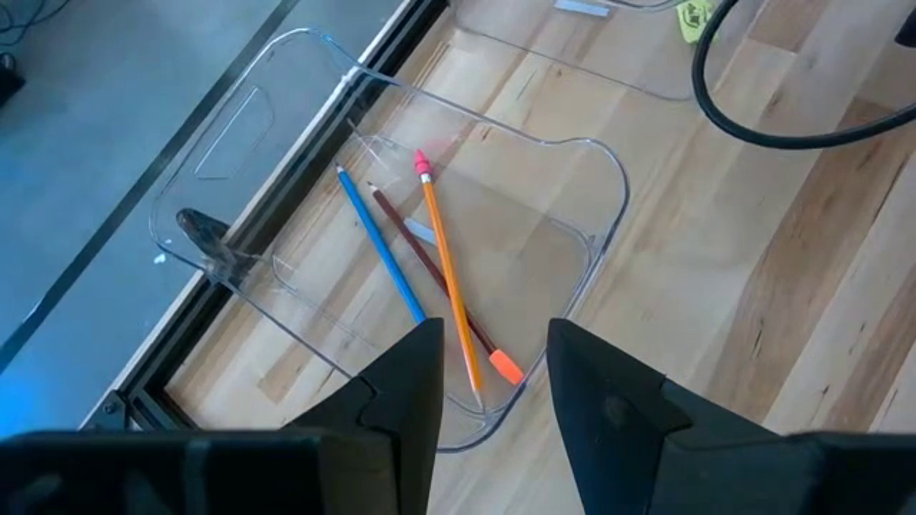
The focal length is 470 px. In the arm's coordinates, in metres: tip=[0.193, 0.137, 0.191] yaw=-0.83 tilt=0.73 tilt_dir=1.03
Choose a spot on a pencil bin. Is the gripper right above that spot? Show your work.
Pencil bin: pixel (533, 193)
Spot straight below the gripper: (558, 395)
Gap right in the image ≈ -0.008 m
Gap up in the image ≈ 0.145 m
Image right, in the arm's axes = (cos(yaw), sin(yaw)) = (cos(-0.83), sin(-0.83)) = (0.675, -0.738)
Image up, in the arm's axes = (-sin(yaw), cos(yaw)) = (0.738, 0.675)
Move = gap right · image right + gap up · image up = -0.008 · (0.675, -0.738) + 0.145 · (0.738, 0.675) = (0.102, 0.104) m
Target = tip + move = (0.193, 0.137) + (0.102, 0.104) = (0.295, 0.241) m
Distance to move = √(0.102² + 0.104²) = 0.146 m
Lined up (within 0.02 m)? 0.146 ≥ 0.02, so no
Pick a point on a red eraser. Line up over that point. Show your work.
Red eraser: pixel (421, 163)
Spot straight below the gripper: (558, 395)
Gap right in the image ≈ -0.091 m
Gap up in the image ≈ 0.175 m
Image right, in the arm's axes = (cos(yaw), sin(yaw)) = (cos(-0.83), sin(-0.83)) = (0.675, -0.738)
Image up, in the arm's axes = (-sin(yaw), cos(yaw)) = (0.738, 0.675)
Move = gap right · image right + gap up · image up = -0.091 · (0.675, -0.738) + 0.175 · (0.738, 0.675) = (0.068, 0.185) m
Target = tip + move = (0.193, 0.137) + (0.068, 0.185) = (0.261, 0.322) m
Distance to move = √(0.068² + 0.185²) = 0.197 m
Already lined up (within 0.02 m)? 0.197 ≥ 0.02, so no
